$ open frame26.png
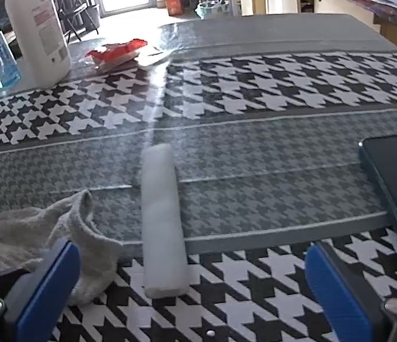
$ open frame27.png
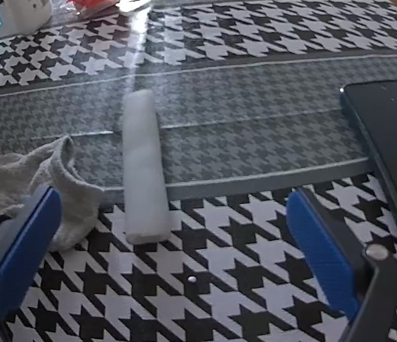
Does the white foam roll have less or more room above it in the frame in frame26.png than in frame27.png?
more
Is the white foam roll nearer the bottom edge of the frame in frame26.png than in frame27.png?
yes
